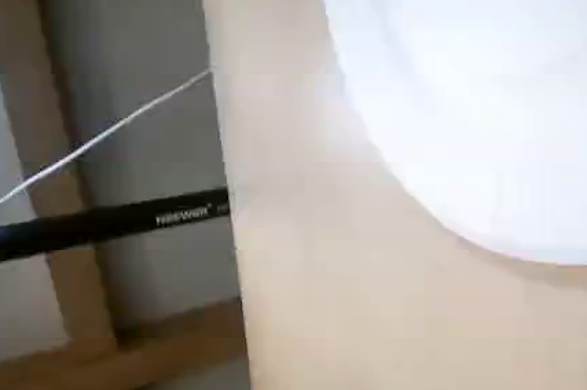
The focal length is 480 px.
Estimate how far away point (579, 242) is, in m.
0.120
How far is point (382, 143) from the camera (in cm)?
17.9
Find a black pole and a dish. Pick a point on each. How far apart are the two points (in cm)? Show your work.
Black pole: pixel (94, 224), depth: about 39.0 cm
Dish: pixel (560, 56), depth: about 12.0 cm
Difference in the image plane: about 25.9 cm
Depth difference = 39.0 - 12.0 = 27.0 cm
Distance = sqrt(difference in the image plane^2 + depth difference^2) = sqrt(25.9^2 + 27.0^2) = 37.4 cm
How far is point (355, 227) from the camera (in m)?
0.221
